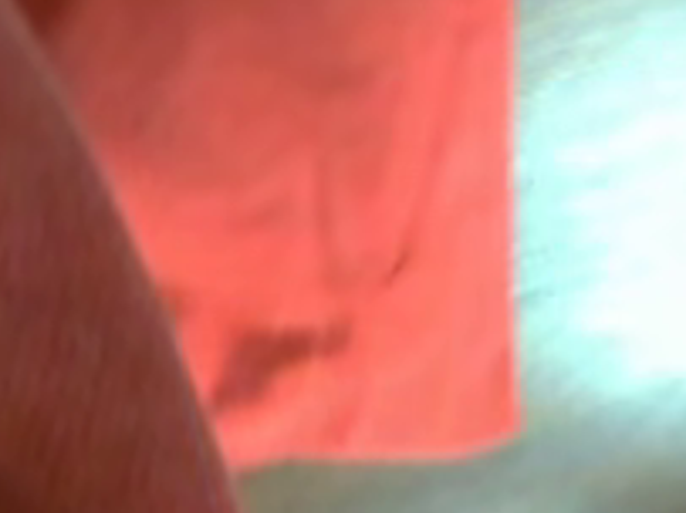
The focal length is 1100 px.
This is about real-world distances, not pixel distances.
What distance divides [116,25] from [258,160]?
43 mm

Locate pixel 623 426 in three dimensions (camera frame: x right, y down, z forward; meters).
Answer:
(0.078, 0.049, 0.328)

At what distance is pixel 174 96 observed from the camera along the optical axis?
0.720 feet

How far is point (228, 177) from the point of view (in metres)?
0.234

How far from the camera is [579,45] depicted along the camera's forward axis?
279 millimetres

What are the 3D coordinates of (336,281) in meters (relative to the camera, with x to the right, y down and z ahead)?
(-0.003, 0.006, 0.264)

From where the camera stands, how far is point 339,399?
0.937 feet

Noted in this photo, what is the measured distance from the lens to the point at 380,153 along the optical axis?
249 millimetres

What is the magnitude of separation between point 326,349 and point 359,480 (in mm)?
48

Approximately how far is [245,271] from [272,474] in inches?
2.75

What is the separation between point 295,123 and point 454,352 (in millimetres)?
90

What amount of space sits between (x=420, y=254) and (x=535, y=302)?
41mm

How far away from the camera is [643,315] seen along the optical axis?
1.037 feet

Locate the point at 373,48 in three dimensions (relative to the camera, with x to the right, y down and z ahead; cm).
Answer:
(0.6, -4.4, 23.6)

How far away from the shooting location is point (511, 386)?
0.307 metres

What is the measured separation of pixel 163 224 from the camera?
238 millimetres

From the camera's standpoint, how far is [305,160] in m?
0.239

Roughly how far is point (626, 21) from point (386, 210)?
7.8cm
